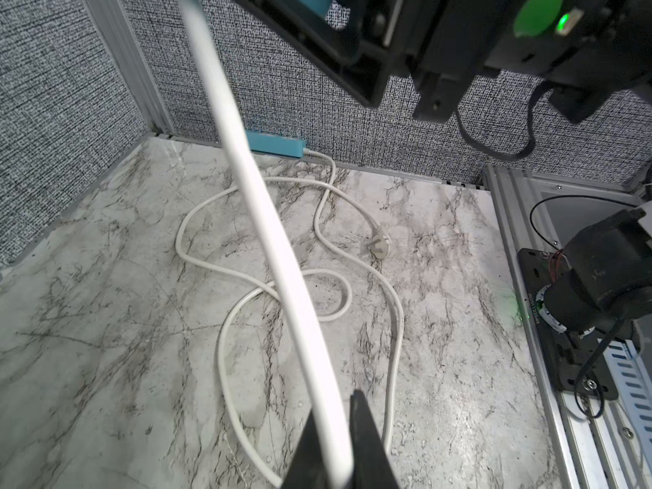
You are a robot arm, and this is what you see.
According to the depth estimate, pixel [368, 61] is 9.0 centimetres from the camera.
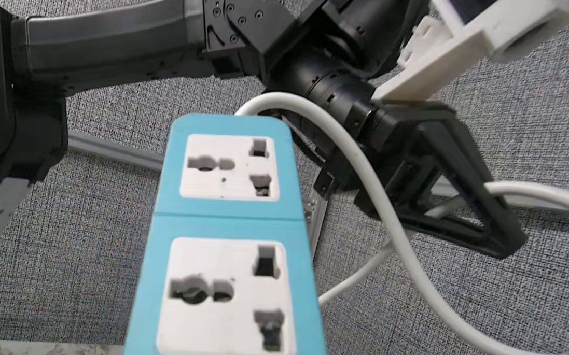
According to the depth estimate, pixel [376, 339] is 80.6 centimetres from the camera.
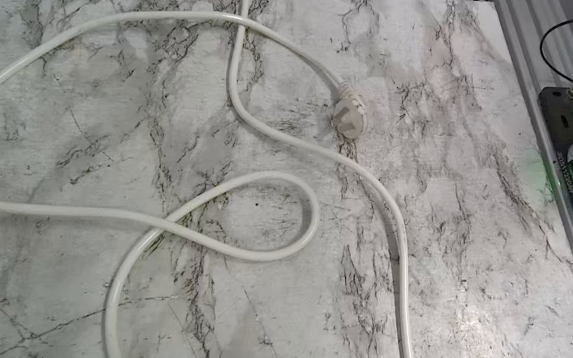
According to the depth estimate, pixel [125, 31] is 42.2 centimetres from the camera.
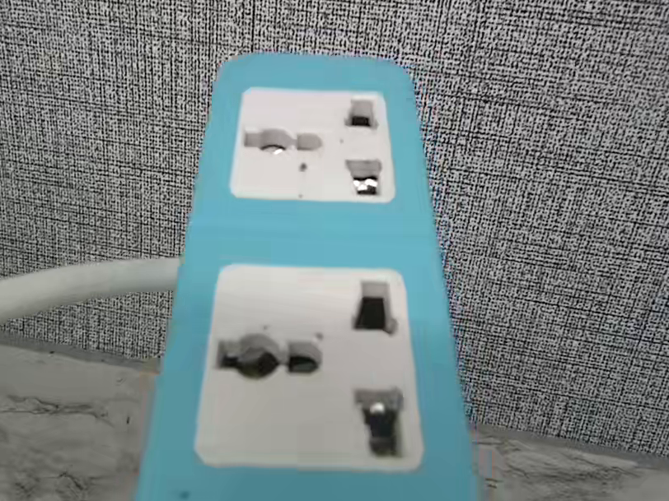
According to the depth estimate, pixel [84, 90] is 49.7 centimetres from the camera.
